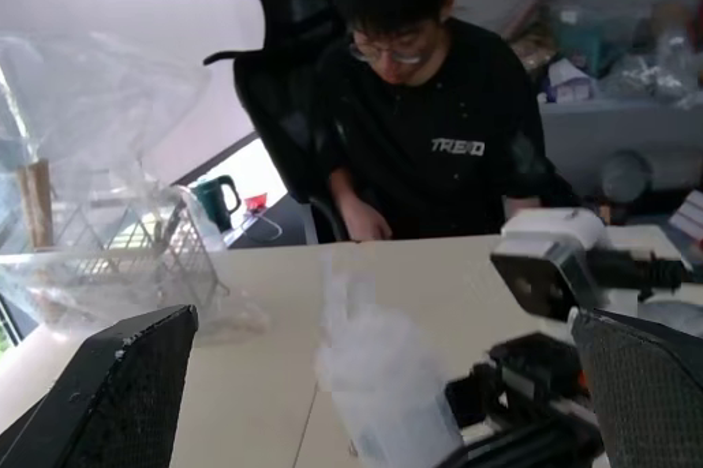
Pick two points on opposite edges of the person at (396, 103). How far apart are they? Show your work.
Physical span ≈ 39.4 cm
Edges: (311, 137), (517, 57)
Apparent span = √((517 - 311)² + (137 - 57)²) = 221 px
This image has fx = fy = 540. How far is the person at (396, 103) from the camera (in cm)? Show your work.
Distance = focal length · physical span / apparent span = 540 · 39.4 / 221 = 96.3 cm
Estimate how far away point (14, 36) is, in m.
0.447
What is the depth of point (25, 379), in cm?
57.5
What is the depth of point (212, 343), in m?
0.589
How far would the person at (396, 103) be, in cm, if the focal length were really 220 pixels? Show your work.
Distance = focal length · physical span / apparent span = 220 · 39.4 / 221 = 39.2 cm
